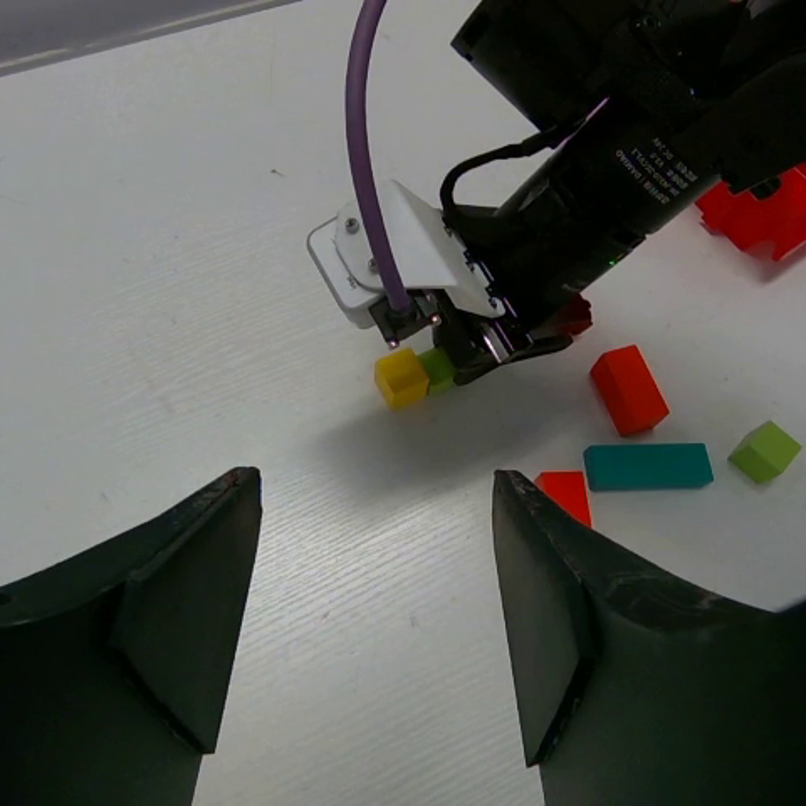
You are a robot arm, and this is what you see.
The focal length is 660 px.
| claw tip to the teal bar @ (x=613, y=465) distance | 0.29 metres. |
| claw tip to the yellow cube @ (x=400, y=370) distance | 0.25 metres. |
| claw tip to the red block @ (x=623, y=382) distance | 0.30 metres. |
